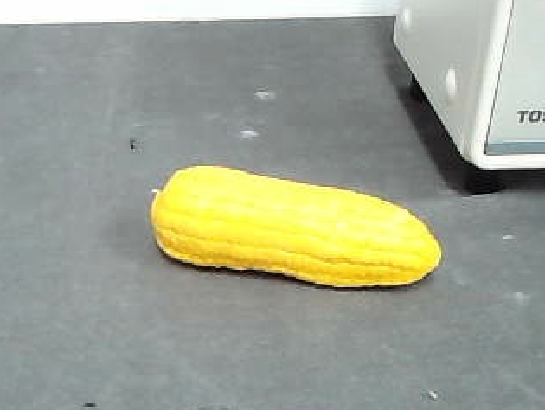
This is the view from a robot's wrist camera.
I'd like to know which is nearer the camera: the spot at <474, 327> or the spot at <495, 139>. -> The spot at <474, 327>
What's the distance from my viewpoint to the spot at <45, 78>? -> Around 606 mm
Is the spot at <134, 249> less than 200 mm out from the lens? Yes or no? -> No
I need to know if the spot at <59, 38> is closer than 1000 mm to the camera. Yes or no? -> Yes
